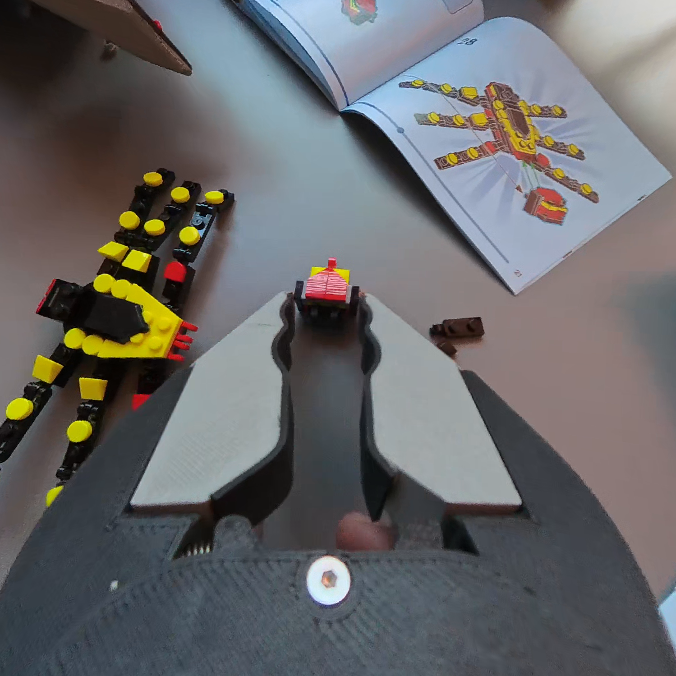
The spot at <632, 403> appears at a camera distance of 150 mm.
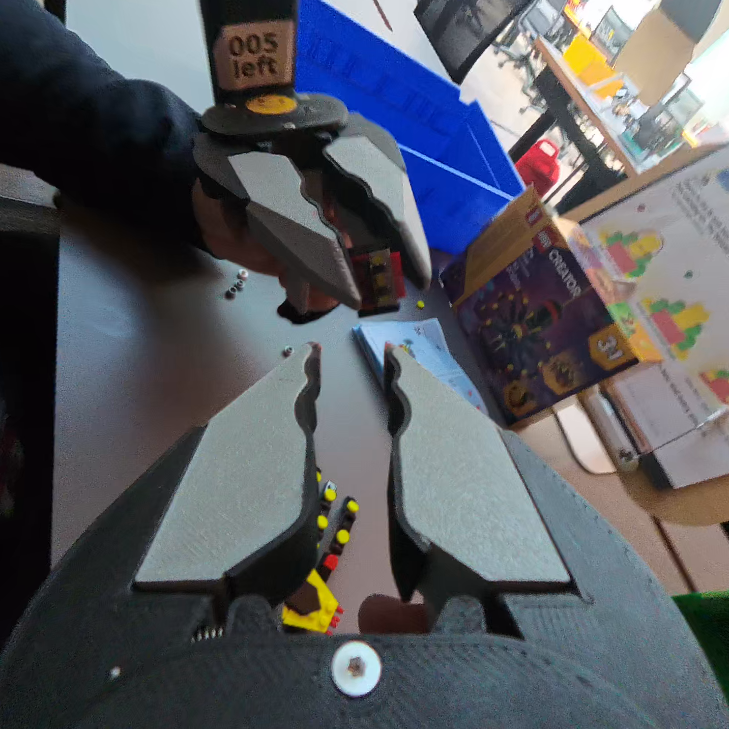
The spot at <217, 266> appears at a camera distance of 332 mm.
